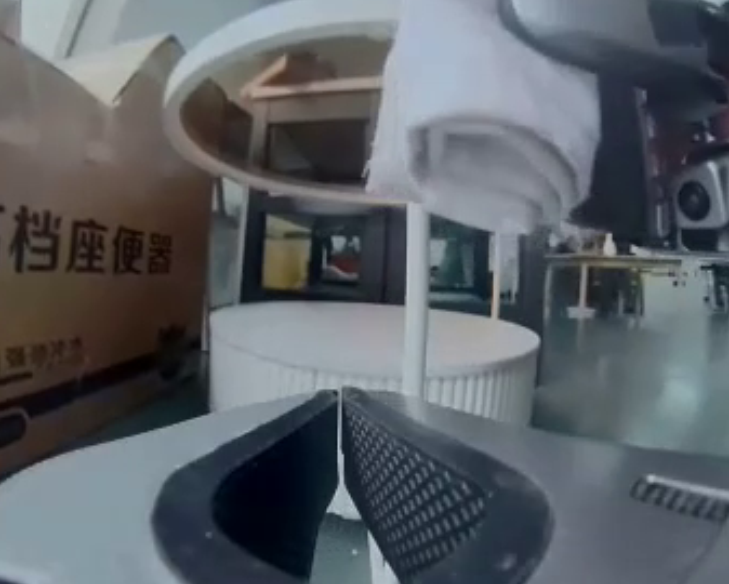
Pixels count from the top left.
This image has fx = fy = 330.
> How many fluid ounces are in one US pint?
16 fluid ounces
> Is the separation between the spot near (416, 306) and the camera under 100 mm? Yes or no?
No
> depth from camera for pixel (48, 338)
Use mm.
About 308 mm
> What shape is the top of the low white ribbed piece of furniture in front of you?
Round
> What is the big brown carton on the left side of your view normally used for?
Packing and shipping goods
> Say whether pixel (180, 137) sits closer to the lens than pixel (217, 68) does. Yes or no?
No
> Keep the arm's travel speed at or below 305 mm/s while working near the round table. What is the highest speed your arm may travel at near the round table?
305 mm/s
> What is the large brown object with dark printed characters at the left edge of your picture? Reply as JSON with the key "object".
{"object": "cardboard box"}
